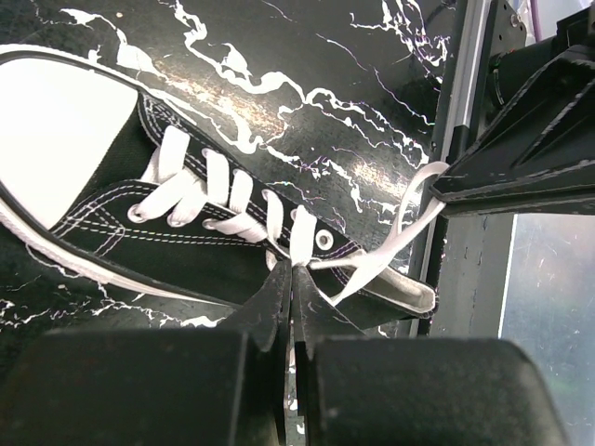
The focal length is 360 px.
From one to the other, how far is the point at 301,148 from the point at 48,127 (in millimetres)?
156

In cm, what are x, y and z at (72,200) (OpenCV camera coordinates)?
(-9.1, -1.1, 14.5)

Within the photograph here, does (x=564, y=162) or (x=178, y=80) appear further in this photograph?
(x=178, y=80)

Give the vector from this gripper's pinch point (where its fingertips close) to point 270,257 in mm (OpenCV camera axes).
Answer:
(-13, -4, 33)

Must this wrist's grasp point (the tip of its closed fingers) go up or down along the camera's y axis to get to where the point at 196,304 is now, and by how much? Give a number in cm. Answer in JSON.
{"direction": "down", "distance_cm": 2.7}

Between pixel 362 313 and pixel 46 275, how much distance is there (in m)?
0.176

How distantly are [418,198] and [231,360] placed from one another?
31.4 centimetres

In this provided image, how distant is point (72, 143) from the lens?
142mm

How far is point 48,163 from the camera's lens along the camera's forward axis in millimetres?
139

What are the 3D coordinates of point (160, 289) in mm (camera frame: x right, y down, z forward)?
(-68, 31, 178)

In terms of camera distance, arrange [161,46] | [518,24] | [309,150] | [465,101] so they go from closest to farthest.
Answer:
1. [161,46]
2. [309,150]
3. [465,101]
4. [518,24]

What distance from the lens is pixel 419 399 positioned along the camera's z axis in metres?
0.030

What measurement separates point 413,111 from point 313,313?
287mm

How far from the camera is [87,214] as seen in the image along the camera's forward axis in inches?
5.82

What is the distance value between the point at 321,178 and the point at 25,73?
180 mm

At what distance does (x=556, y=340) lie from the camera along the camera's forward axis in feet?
1.598

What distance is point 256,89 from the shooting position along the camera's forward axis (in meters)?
0.238

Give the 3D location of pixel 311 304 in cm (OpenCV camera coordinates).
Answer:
(0.4, 2.1, 9.8)

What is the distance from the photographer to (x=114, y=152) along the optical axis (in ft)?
0.487

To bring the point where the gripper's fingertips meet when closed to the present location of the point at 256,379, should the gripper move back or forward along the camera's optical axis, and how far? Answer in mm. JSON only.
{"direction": "back", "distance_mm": 103}

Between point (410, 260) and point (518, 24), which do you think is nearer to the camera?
point (410, 260)

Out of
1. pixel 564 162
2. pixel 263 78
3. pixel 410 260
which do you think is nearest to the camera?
pixel 564 162

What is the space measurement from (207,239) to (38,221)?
0.070 meters

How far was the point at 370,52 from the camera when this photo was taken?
298 millimetres

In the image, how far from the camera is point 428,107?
34.1 centimetres

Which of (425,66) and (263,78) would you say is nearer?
(263,78)

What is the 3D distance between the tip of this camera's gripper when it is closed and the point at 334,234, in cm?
4.0
